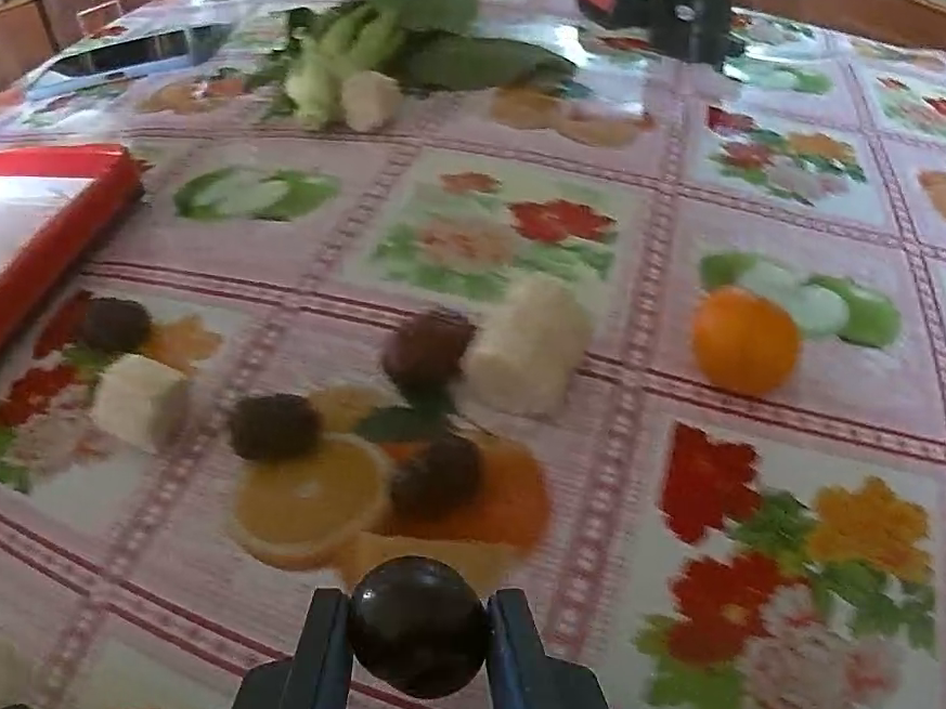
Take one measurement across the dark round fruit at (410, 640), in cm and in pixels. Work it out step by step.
Actual size ≈ 2.3 cm
Edge pixels: (387, 682), (451, 568)
Size in the image = sqrt((451 - 387)^2 + (682 - 568)^2) = 131 px
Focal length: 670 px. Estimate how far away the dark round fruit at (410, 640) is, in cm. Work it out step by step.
Depth = focal length * actual size / size in the image = 670 * 2.3 / 131 = 11.8 cm
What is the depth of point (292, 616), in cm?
16.4
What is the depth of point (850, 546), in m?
0.157
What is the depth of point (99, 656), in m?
0.160
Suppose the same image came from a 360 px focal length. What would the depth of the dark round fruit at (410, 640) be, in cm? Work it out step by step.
Depth = focal length * actual size / size in the image = 360 * 2.3 / 131 = 6.3 cm
